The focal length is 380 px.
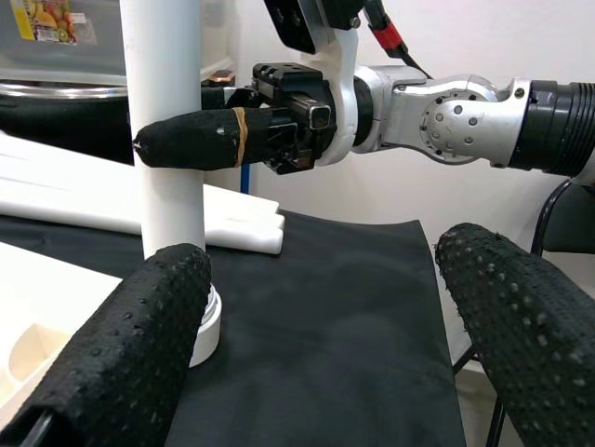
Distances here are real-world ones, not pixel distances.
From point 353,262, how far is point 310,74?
0.819 feet

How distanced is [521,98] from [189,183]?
0.217 m

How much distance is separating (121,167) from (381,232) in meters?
0.346

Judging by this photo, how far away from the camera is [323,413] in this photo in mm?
263

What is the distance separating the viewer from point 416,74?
0.273 metres

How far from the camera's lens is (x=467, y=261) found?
8.8 centimetres

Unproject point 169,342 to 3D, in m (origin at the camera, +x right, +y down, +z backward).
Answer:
(-0.024, 0.023, -0.073)

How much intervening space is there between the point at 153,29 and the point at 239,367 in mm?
230

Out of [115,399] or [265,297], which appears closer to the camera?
[115,399]

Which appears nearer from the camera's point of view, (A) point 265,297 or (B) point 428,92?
(B) point 428,92

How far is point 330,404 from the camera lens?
0.270 metres

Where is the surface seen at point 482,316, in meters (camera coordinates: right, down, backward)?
(0.040, 0.020, -0.081)

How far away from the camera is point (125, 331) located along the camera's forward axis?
64 mm

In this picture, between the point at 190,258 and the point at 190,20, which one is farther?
the point at 190,20

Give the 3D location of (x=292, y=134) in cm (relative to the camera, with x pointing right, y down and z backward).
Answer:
(-0.1, -5.0, -22.0)

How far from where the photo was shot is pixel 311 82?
0.745ft

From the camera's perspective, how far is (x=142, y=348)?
64mm

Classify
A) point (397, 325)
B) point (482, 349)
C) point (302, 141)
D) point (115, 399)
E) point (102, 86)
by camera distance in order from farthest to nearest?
1. point (102, 86)
2. point (397, 325)
3. point (302, 141)
4. point (482, 349)
5. point (115, 399)

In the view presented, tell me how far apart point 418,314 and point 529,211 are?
648 millimetres

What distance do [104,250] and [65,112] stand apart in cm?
27.2

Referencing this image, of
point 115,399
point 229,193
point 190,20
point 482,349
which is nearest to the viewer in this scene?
point 115,399

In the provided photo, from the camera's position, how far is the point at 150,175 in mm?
212

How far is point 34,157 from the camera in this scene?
0.481 metres
